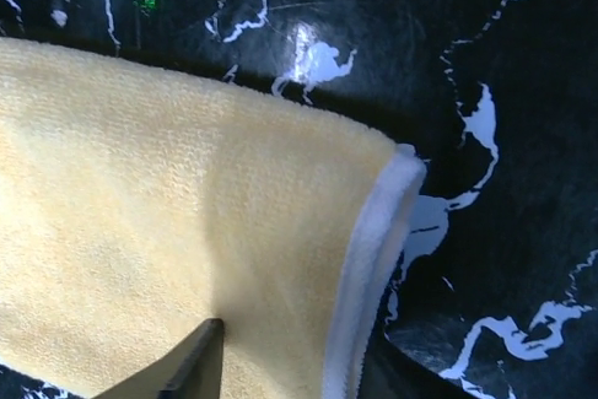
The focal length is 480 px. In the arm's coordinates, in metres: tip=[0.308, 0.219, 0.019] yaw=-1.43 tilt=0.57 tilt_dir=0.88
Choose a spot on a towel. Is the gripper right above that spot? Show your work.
Towel: at (93, 205)
Spot straight below the gripper: (285, 331)
Offset right in the image ≈ -0.054 m
Offset up in the image ≈ 0.038 m
Image right, in the arm's axes = (cos(yaw), sin(yaw)) = (cos(-1.43), sin(-1.43)) = (0.140, -0.990)
Image up, in the arm's axes = (-sin(yaw), cos(yaw)) = (0.990, 0.140)
Move = offset right × image right + offset up × image up = -0.054 × (0.140, -0.990) + 0.038 × (0.990, 0.140) = (0.030, 0.059) m
Goal = tip + move = (0.308, 0.219) + (0.030, 0.059) = (0.338, 0.278) m
Length of the move = √(0.030² + 0.059²) = 0.066 m
Lined up (within 0.02 m)? 0.066 ≥ 0.02, so no
